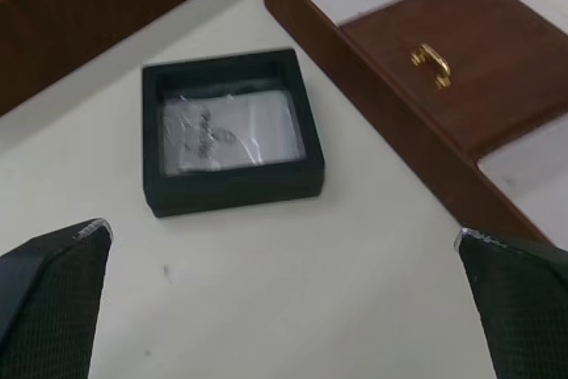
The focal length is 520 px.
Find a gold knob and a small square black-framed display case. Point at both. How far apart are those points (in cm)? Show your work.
Gold knob: at (426, 53), depth ≈ 19.5 cm
Small square black-framed display case: at (182, 92), depth ≈ 22.1 cm
Offset across the image ≈ 9.7 cm
Depth offset = 22.1 − 19.5 = 2.6 cm
Distance = √(offset across the image² + depth offset²) = √(9.7² + 2.6²) = 10.0 cm
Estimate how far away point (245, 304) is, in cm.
17.3
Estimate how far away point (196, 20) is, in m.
0.26
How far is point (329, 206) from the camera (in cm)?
19.4
